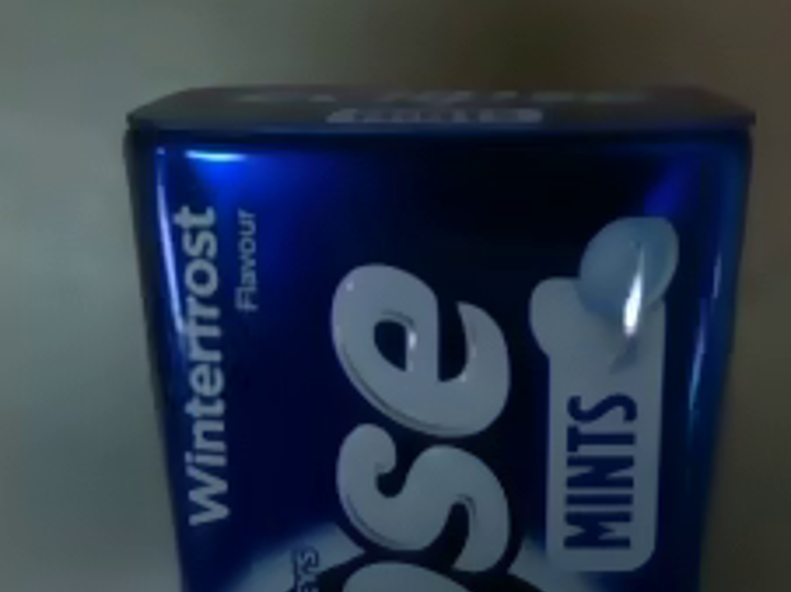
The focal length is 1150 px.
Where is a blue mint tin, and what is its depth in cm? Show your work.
Location: (449, 467)
Edges: (173, 486), (708, 486)
Apparent size = 708 - 173 = 535 px
Real size ≈ 3.2 cm
Distance from the camera = focal length * real size / apparent size = 1150 * 3.2 / 535 = 6.9 cm
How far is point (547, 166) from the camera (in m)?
0.06
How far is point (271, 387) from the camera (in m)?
0.07
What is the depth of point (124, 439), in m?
0.17
